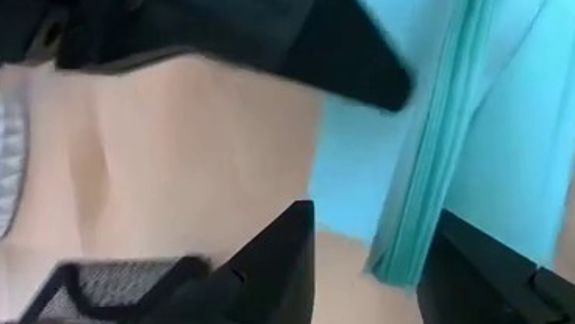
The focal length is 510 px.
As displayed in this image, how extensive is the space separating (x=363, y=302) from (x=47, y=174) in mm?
290

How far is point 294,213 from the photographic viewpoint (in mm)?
100

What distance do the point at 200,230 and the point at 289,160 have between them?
2.23 inches

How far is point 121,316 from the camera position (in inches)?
6.55

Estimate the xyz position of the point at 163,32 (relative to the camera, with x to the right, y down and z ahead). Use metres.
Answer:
(-0.028, -0.029, 0.113)

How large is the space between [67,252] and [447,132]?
0.28 metres

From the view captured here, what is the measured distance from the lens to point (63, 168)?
33.4 cm

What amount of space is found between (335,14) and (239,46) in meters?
0.02

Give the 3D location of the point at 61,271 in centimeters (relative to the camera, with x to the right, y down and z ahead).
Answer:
(-7.7, 3.7, 17.8)

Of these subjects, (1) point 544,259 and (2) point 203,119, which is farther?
(2) point 203,119

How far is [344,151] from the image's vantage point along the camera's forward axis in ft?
0.49

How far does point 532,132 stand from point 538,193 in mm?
13

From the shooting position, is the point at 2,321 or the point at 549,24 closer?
the point at 549,24

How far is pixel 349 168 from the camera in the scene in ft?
0.48

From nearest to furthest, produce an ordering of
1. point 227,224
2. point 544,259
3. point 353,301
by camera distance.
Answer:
1. point 544,259
2. point 353,301
3. point 227,224

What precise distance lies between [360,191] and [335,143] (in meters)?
0.02

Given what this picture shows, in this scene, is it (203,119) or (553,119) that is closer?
(553,119)

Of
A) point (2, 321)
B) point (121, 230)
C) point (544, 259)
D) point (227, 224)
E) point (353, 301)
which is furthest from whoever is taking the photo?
point (2, 321)

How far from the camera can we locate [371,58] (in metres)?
0.12

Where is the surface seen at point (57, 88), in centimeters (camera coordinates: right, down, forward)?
(-16.5, -5.3, 36.7)

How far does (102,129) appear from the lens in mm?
293

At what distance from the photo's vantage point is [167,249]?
0.720 feet

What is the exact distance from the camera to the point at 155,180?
236 mm
